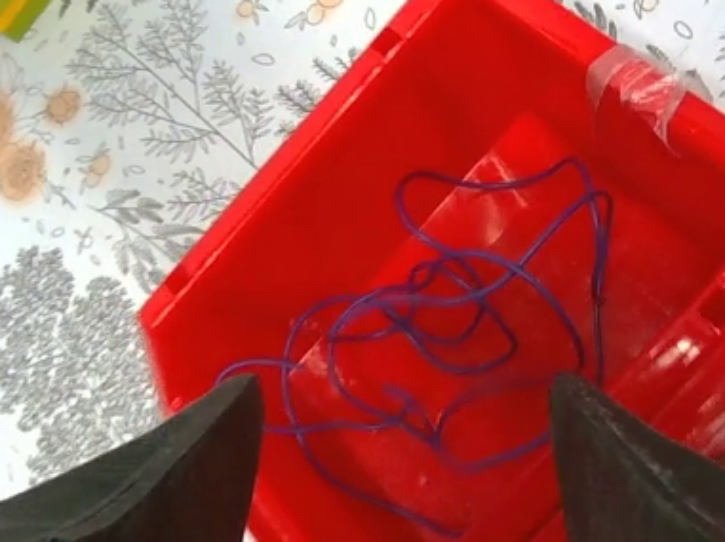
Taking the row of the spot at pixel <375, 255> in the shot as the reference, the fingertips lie below it.
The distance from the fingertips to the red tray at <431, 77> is 10.6 cm.
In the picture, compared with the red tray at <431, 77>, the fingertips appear lower.
